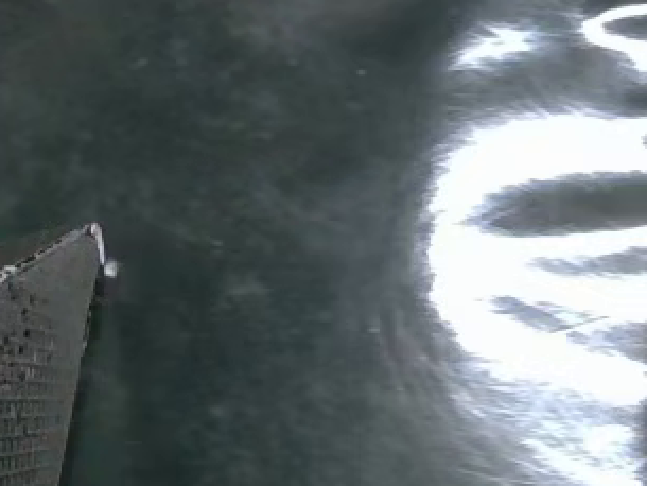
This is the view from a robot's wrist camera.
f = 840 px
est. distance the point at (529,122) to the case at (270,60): 3.9 centimetres
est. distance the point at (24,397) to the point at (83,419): 1.8 centimetres
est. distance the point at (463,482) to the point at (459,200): 3.6 centimetres
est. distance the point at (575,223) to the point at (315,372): 3.9 centimetres
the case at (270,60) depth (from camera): 12.4 centimetres
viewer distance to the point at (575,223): 10.8 centimetres
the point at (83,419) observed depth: 9.4 centimetres
